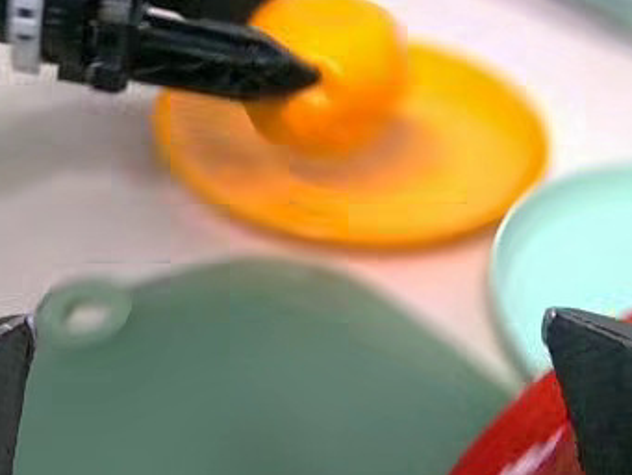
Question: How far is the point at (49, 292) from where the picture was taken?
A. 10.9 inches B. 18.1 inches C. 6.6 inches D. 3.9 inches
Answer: A

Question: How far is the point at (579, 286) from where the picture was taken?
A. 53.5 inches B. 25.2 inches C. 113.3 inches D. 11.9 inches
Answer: D

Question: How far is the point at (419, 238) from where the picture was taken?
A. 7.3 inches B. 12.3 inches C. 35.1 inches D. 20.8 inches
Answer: B

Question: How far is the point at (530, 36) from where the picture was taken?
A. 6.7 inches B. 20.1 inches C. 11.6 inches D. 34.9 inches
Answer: B

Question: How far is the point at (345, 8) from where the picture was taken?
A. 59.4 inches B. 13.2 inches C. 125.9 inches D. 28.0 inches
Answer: B

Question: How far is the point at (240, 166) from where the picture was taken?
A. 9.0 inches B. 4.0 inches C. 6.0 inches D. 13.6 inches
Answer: D

